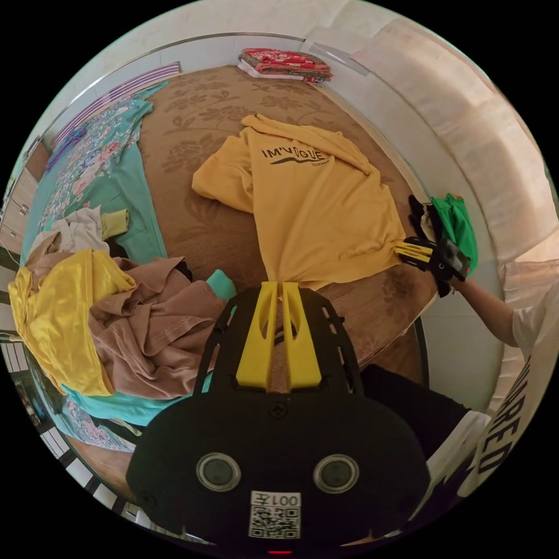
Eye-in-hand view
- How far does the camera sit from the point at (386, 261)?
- 17.4 inches
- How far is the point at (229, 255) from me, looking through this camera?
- 15.4 inches
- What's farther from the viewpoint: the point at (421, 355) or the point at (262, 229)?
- the point at (421, 355)
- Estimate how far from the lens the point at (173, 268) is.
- 10.7 inches
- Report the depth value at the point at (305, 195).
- 16.4 inches
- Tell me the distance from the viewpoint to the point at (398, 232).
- 19.6 inches
